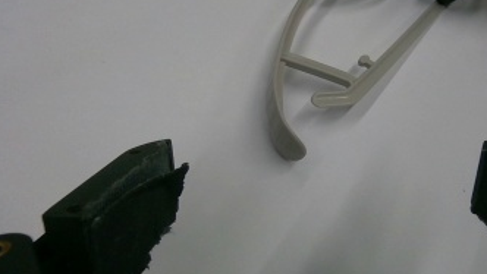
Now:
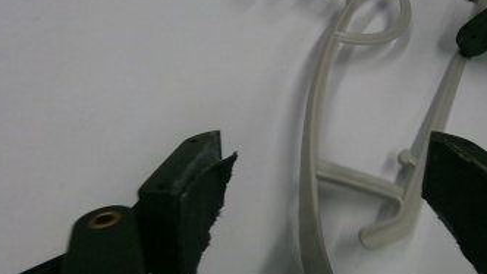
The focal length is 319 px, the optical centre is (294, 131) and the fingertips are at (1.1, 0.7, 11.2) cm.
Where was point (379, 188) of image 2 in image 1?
[335, 73]
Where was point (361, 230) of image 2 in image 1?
[313, 95]
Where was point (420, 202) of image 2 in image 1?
[370, 88]
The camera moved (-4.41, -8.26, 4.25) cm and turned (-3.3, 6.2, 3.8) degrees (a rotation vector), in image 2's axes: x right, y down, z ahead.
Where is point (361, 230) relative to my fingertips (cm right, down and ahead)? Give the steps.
Same point in image 1: (313, 95)
Lens distortion: small
Without the rotation = (313, 95) rotated by (3.3, -6.2, -3.8) degrees = (275, 76)
Parallax in y = 76 - 230 = -154 px
Pixels from centre = 76 - 131 = -55 px
Depth = (focal length * move down - pixels from centre * move ahead) / parallax = (319 * (-8.26) - (-55) * 4.25) / (-154) = (-2634.94 - (-233.75)) / (-154) = -2401.19 / (-154) = 15.6 cm
Right of the camera = (x - centre x) * depth / focal length = (361 - 294) * 15.6 / 319 = 3.3 cm
Down from the camera = (y - centre y) * depth / focal length = (230 - 131) * 15.6 / 319 = 4.8 cm
From the fingertips = (right, down, depth) - fingertips = (3.3, 4.8, 15.6) - (1.1, 0.7, 11.2) = (2.2, 4.1, 4.4) cm
Between the fingers? no
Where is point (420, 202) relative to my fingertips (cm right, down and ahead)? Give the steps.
Same point in image 1: (370, 88)
Lens distortion: small
Without the rotation = (370, 88) rotated by (3.3, -6.2, -3.8) degrees = (331, 66)
Parallax in y = 66 - 202 = -136 px
Pixels from centre = 66 - 131 = -65 px
Depth = (focal length * move down - pixels from centre * move ahead) / parallax = (319 * (-8.26) - (-65) * 4.25) / (-136) = (-2634.94 - (-276.25)) / (-136) = -2358.69 / (-136) = 17.3 cm
Right of the camera = (x - centre x) * depth / focal length = (420 - 294) * 17.3 / 319 = 6.8 cm
Down from the camera = (y - centre y) * depth / focal length = (202 - 131) * 17.3 / 319 = 3.9 cm
From the fingertips = (right, down, depth) - fingertips = (6.8, 3.9, 17.3) - (1.1, 0.7, 11.2) = (5.7, 3.2, 6.1) cm
Between the fingers? no
